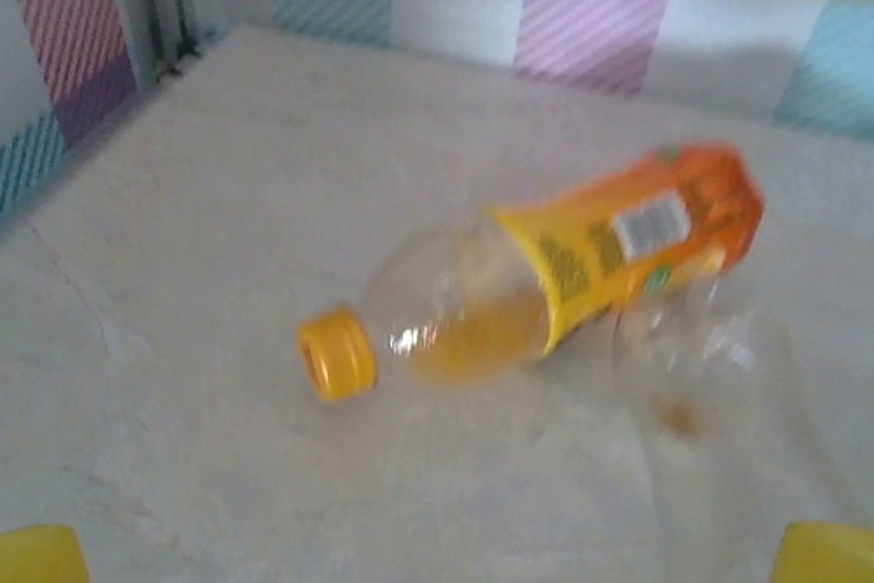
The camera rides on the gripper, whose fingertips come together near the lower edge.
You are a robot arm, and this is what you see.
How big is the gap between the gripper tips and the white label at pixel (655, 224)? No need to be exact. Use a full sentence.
Distance from the claw tips to the white label at pixel (655, 224) is estimated at 21 centimeters.

